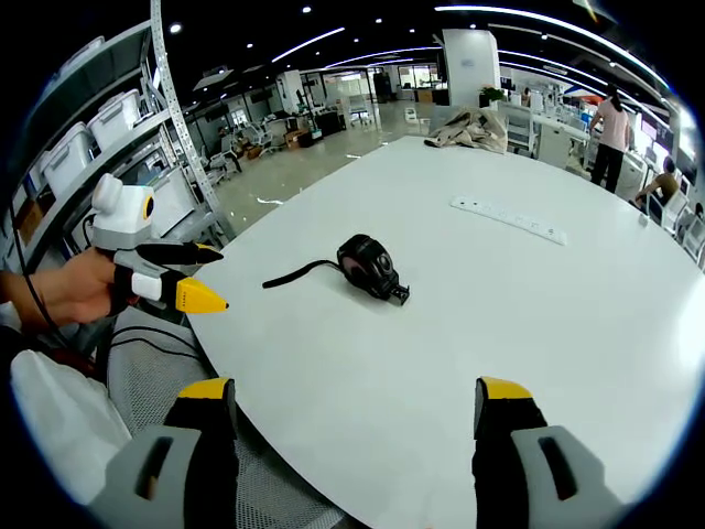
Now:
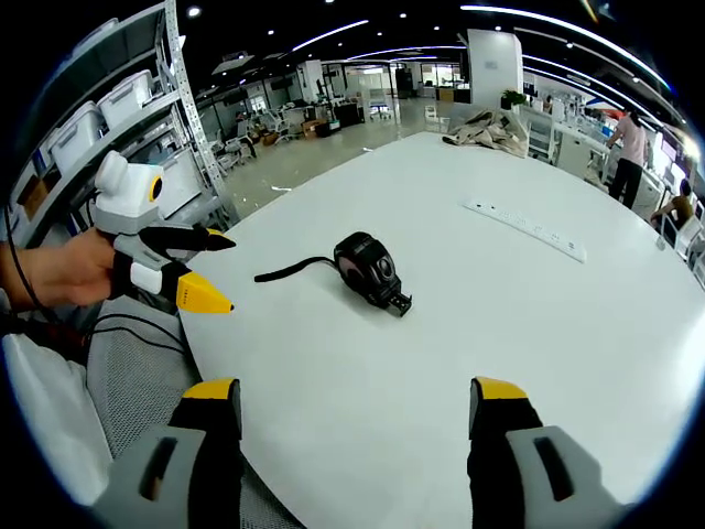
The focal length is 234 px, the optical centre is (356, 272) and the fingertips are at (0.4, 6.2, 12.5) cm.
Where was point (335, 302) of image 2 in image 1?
[340, 299]
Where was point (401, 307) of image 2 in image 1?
[400, 297]
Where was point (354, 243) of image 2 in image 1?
[355, 243]
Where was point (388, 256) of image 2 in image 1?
[386, 253]
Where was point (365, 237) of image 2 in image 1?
[364, 238]
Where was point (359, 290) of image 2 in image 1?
[362, 286]
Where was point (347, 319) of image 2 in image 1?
[352, 313]
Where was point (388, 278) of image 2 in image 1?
[387, 272]
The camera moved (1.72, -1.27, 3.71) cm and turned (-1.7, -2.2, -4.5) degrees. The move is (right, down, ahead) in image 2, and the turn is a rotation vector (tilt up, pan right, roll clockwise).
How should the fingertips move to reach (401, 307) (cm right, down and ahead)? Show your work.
Match in image 1: (400, 297)
Lens distortion: small
Corrected for the turn = (400, 297) rotated by (1.7, 2.2, 4.5) degrees = (407, 294)
Disparity in y = 294 − 307 = -13 px
Pixels from centre = 294 − 272 = 22 px
Depth = (focal length × move down − pixels from centre × move ahead) / disparity = (234 × (-1.27) − 22 × 3.71) / (-13) = (-297.18 − 81.62) / (-13) = -378.8 / (-13) = 29.1 cm
Right of the camera ≈ 5.7 cm
Down from the camera ≈ 4.5 cm
From the fingertips = (right, down, depth) − fingertips = (5.7, 4.5, 29.1) − (0.4, 6.2, 12.5) = (5.3, -1.7, 16.6) cm
Would closing now pinch that exact spot? no
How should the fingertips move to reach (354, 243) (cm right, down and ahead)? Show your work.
Match in image 1: (355, 243)
Lens distortion: small
Corrected for the turn = (355, 243) rotated by (1.7, 2.2, 4.5) degrees = (367, 236)
Disparity in x = 367 − 354 = 13 px
Pixels from centre = 367 − 356 = 11 px
Depth = (focal length × move right − pixels from centre × move ahead) / disparity = (234 × 1.72 − 11 × 3.71) / 13 = (402.48 − 40.81) / 13 = 361.67 / 13 = 27.8 cm
Right of the camera = (x − centre x) × depth / focal length = (354 − 356) × 27.8 / 234 = -0.2 cm
Down from the camera = (y − centre y) × depth / focal length = (243 − 272) × 27.8 / 234 = -3.4 cm
From the fingertips = (right, down, depth) − fingertips = (-0.2, -3.4, 27.8) − (0.4, 6.2, 12.5) = (-0.6, -9.6, 15.3) cm
Would closing now pinch that exact spot? no
